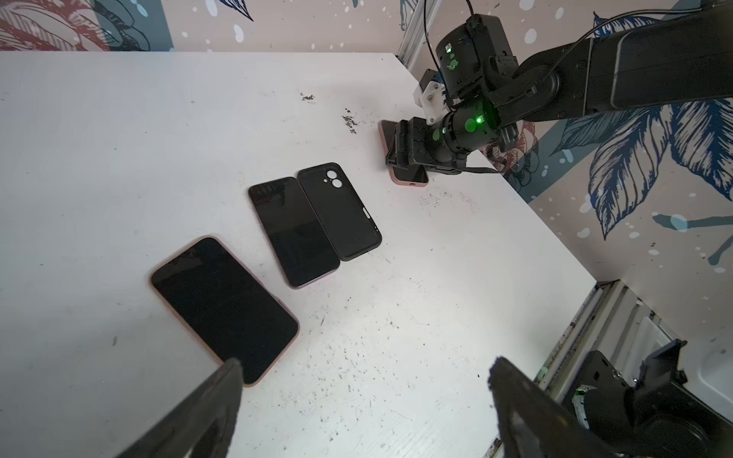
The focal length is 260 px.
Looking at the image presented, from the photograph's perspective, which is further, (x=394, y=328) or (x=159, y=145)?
(x=159, y=145)

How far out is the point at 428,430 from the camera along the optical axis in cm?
27.8

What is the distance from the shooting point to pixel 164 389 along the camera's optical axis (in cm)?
22.7

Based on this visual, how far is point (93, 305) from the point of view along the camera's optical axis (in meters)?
0.240

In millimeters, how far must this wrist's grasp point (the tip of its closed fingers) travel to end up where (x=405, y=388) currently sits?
238

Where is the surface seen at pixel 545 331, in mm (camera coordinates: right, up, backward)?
(279, -157, -398)

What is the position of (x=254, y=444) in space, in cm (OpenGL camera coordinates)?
(-9.7, -18.3, -22.8)

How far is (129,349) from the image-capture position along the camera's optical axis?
233 mm

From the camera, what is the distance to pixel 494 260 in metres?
0.440

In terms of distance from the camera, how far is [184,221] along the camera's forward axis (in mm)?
306

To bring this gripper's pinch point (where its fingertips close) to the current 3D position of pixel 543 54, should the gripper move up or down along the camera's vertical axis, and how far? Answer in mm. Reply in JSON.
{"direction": "up", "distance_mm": 193}

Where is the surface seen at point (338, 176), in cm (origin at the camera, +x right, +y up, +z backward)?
(-4.4, 7.0, -41.8)

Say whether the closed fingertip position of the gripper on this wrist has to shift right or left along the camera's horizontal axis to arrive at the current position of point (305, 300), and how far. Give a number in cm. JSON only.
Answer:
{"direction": "left", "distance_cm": 7.0}

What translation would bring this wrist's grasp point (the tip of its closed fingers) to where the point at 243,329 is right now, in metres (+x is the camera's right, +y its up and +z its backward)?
(-0.122, -0.050, -0.167)

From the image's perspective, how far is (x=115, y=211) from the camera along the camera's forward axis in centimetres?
28.7

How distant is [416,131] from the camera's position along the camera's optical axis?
0.381 m

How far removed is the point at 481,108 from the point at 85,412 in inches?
17.76

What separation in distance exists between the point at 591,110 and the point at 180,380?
42.4 centimetres

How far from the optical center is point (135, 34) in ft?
1.360

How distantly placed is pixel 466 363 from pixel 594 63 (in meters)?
0.319

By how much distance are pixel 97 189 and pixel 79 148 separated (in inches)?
2.53

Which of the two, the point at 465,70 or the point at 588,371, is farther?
the point at 588,371

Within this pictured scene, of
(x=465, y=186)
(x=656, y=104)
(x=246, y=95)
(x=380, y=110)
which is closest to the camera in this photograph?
(x=656, y=104)

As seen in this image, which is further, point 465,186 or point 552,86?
point 465,186

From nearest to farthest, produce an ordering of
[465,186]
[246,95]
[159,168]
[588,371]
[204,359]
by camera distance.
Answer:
[204,359], [159,168], [588,371], [246,95], [465,186]

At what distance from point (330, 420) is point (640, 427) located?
315 millimetres

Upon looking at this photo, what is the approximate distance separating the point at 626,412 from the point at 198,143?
24.18 inches
